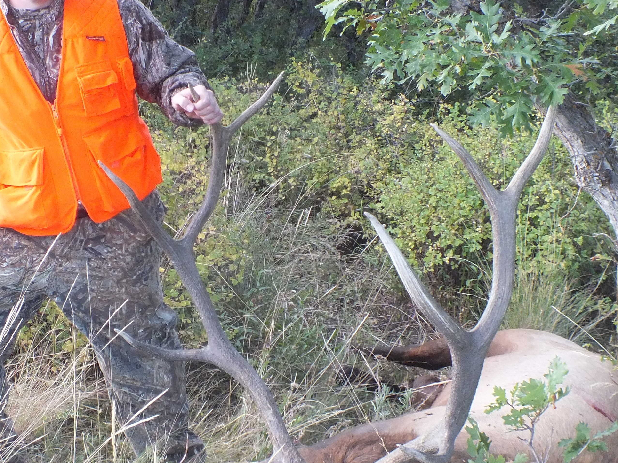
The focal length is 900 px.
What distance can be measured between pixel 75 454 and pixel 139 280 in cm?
83

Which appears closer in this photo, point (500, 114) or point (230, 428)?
point (500, 114)

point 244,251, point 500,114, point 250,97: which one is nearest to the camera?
point 500,114

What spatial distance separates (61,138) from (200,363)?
1.57 m

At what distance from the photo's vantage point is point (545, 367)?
467 cm

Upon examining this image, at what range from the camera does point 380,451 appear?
357cm

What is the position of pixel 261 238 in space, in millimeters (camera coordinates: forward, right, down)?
(5446, -286, 45)

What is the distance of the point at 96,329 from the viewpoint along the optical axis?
12.0ft

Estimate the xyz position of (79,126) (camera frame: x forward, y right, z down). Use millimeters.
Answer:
(3455, -894, -412)

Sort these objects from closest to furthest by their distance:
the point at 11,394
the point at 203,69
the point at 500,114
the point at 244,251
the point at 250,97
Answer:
the point at 500,114 → the point at 11,394 → the point at 244,251 → the point at 250,97 → the point at 203,69

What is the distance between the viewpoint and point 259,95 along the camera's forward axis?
7227 millimetres

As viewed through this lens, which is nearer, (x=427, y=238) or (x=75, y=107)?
(x=75, y=107)

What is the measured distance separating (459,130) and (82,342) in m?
3.44

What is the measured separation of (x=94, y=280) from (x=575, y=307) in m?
3.01

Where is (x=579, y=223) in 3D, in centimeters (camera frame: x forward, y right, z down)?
(543, 156, -4)

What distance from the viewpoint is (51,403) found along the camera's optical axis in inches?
153

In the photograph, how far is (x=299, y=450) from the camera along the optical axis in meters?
3.55

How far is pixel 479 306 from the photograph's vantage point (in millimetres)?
5671

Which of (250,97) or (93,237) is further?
(250,97)

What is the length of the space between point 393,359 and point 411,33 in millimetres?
2510

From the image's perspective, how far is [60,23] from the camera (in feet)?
11.5

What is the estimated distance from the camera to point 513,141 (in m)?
5.73

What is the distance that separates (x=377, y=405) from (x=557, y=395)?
1.70 meters
